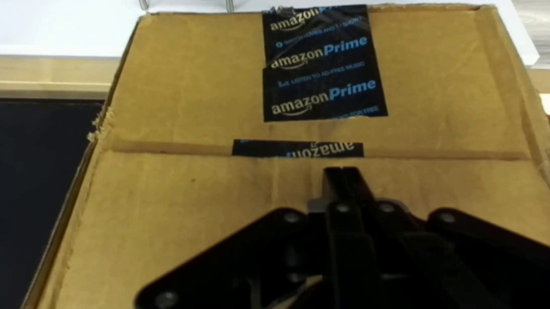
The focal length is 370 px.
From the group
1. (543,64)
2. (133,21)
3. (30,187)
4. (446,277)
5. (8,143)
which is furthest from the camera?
(543,64)

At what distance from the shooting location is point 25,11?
43.7 cm

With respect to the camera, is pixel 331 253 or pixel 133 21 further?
pixel 133 21

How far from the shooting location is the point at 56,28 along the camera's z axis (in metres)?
0.42

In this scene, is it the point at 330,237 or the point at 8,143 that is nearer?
the point at 330,237

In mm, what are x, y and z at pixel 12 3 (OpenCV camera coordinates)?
(-314, -181, 446)

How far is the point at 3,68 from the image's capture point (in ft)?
1.27

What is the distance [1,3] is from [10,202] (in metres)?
0.29

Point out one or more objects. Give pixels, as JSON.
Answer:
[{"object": "box", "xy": [179, 84]}]

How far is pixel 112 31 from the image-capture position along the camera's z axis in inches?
16.39

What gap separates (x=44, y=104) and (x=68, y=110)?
0.03 m

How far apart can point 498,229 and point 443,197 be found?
0.183ft

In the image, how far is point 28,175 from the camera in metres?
0.32

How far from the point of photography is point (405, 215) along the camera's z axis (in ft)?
0.41

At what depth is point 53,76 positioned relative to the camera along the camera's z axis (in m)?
0.38

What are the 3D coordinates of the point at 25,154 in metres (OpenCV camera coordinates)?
(-0.220, 0.000, 0.328)

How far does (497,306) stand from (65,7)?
1.678 ft

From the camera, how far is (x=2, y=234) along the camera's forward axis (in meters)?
0.28
